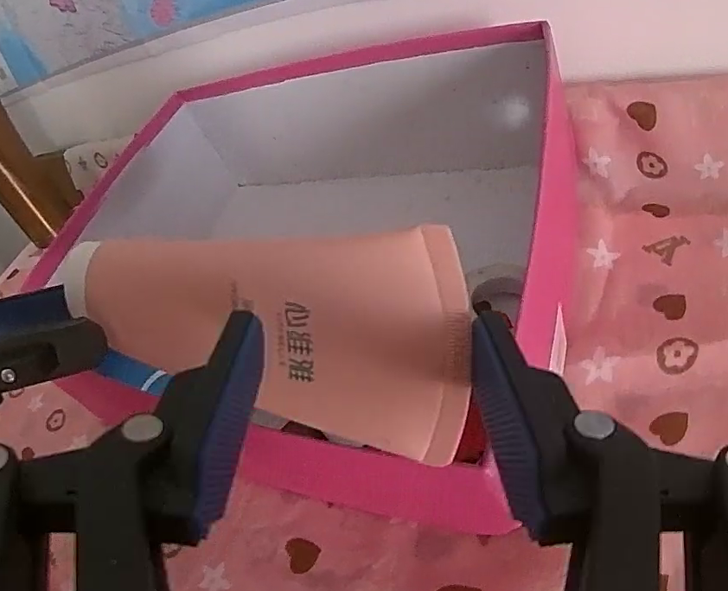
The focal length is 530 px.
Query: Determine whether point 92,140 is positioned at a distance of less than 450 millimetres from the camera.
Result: no
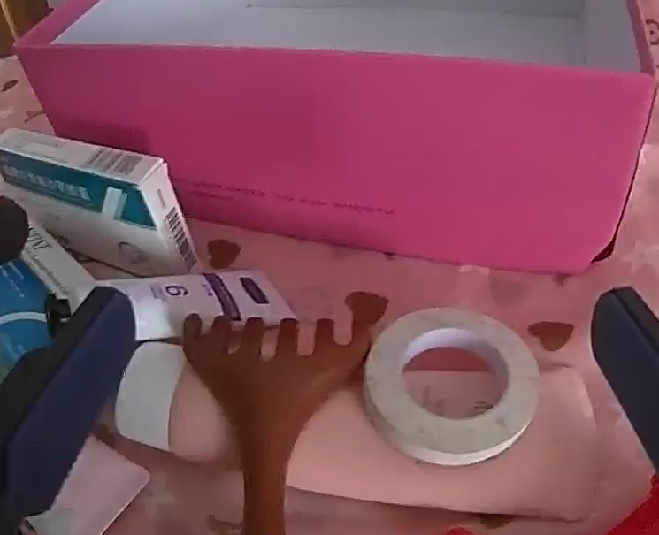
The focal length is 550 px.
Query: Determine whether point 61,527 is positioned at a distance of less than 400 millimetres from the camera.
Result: yes
